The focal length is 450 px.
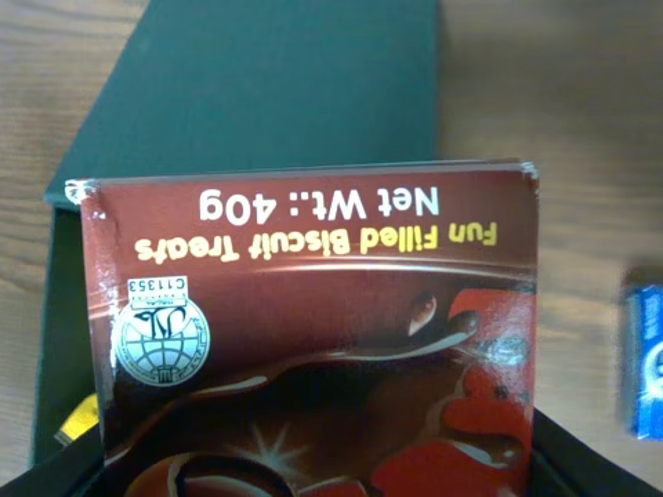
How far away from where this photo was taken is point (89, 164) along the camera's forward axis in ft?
0.77

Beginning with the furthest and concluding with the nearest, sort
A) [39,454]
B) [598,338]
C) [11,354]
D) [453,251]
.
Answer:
[11,354]
[598,338]
[39,454]
[453,251]

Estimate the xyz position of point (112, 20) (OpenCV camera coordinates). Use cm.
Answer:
(-16.2, -16.9, 32.3)

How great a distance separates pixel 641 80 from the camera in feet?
0.85

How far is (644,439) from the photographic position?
9.71 inches

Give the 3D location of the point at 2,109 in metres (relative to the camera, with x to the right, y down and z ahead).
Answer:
(-0.255, -0.108, 0.335)

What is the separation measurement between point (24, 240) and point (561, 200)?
368mm

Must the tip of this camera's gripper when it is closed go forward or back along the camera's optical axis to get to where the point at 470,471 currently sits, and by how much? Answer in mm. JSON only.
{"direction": "back", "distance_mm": 32}

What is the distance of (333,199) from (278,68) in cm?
22.0

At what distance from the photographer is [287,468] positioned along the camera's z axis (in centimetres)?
6.2

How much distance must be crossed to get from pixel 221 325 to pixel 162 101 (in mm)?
231

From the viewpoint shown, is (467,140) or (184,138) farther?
(467,140)

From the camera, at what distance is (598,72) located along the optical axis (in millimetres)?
263

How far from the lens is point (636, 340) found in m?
0.24

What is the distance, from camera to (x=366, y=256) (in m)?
0.06

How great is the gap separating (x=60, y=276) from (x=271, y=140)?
0.445ft

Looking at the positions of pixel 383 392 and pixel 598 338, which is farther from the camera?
pixel 598 338

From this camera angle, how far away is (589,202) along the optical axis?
25.9 cm

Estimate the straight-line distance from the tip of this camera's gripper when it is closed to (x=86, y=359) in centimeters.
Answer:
20.5

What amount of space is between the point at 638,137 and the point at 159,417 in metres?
0.29

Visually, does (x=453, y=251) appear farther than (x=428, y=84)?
No

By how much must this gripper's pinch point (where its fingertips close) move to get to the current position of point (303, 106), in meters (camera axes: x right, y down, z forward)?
(-0.012, -0.109, 0.142)

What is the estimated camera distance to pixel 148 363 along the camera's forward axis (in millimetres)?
60

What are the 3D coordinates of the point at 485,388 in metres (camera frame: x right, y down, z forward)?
(0.021, 0.019, 0.063)

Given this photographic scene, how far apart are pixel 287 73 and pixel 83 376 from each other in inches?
8.08

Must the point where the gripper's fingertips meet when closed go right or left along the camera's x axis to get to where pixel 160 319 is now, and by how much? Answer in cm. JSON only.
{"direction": "left", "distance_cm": 2.0}

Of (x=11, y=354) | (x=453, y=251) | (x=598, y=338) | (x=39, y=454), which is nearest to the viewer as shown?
(x=453, y=251)
